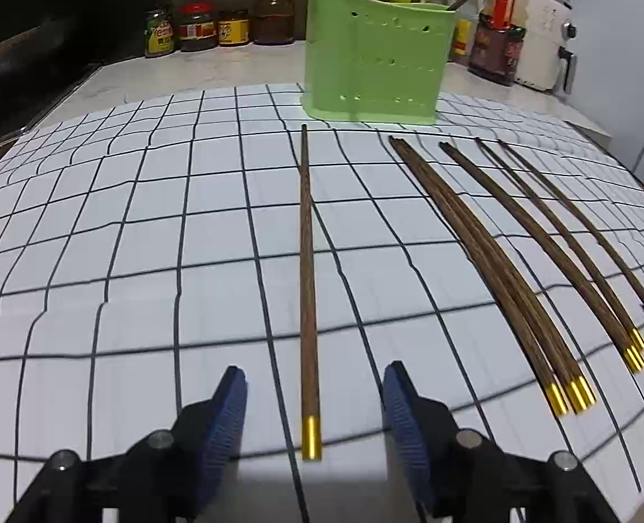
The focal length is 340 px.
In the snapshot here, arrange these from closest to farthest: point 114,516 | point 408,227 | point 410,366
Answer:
1. point 114,516
2. point 410,366
3. point 408,227

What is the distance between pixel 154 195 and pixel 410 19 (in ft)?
0.868

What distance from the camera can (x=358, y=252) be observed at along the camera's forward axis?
0.182m

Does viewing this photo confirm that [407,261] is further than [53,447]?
Yes

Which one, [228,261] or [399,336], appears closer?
[399,336]

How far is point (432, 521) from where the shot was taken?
9.1 centimetres

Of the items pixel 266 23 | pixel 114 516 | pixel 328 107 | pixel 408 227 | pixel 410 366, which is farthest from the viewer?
pixel 266 23

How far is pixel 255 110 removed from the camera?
1.071ft

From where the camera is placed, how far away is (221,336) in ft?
0.453

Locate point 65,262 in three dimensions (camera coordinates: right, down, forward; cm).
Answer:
(-14.8, -0.3, 15.9)

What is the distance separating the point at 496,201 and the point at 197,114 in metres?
0.291

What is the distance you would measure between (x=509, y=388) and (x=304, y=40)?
819 mm

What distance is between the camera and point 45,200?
0.659ft

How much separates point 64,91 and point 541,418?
2.474ft

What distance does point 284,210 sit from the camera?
0.204 m

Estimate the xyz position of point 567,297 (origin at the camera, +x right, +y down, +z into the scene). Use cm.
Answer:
(15.2, 1.9, 17.3)

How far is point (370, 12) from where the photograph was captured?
241mm

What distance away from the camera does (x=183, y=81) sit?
0.427 m

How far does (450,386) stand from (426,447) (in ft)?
0.220

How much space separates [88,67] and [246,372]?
0.823 meters

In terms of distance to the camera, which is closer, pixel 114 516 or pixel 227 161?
pixel 114 516

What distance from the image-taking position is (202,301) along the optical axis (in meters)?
0.150

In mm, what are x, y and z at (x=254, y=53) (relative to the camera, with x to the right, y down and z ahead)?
(-127, -411, 577)
